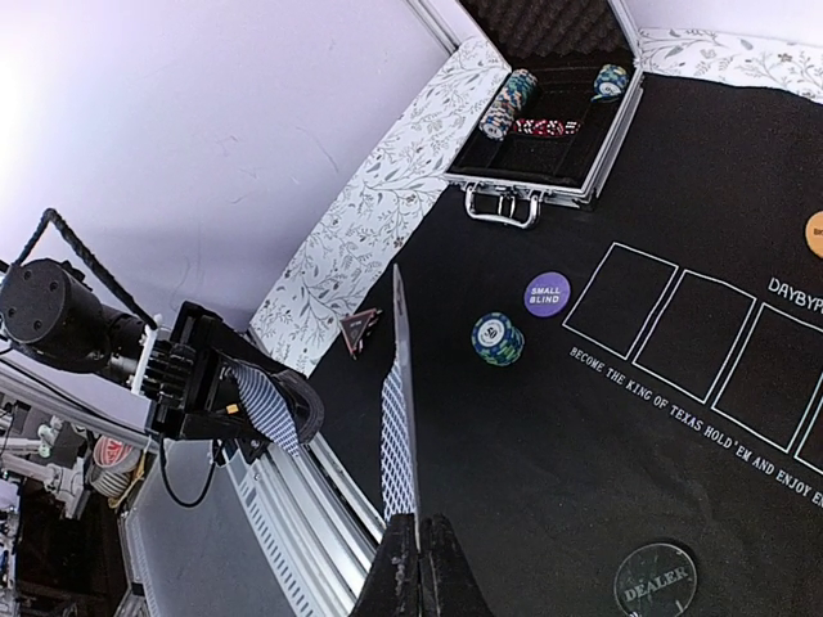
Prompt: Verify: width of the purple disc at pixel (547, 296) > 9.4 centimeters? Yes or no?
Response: No

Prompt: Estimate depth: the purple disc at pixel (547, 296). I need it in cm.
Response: 40.0 centimeters or so.

